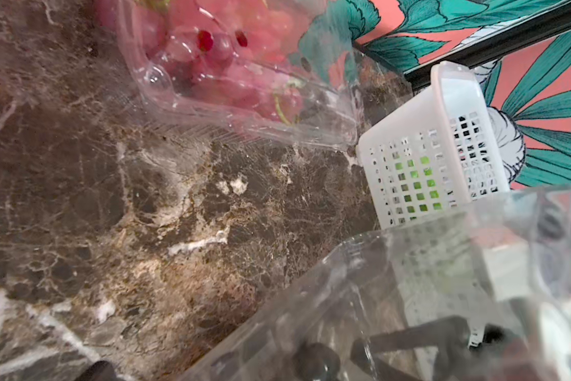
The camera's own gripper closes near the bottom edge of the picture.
Operator: Project the fingertip-to-white basket located at (x=429, y=151) vector onto the approach axis: how long is it?
Robot: approx. 23.2 centimeters
Operator: Sideways distance, fingertips to the white basket located at (x=429, y=151)?
Robot: 13.5 centimeters right
